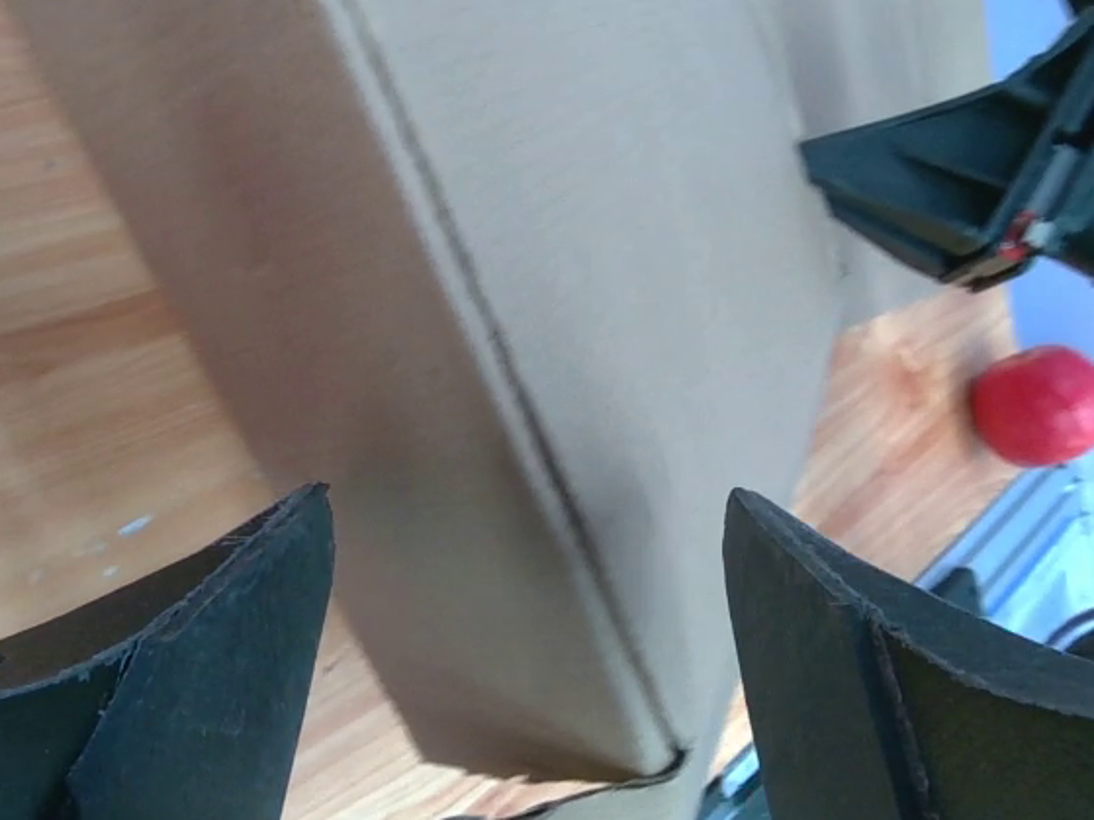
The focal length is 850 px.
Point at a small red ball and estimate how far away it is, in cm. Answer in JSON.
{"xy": [1040, 398], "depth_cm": 51.7}
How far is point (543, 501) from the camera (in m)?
0.140
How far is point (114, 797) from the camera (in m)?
0.072
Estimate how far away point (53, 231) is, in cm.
22.5
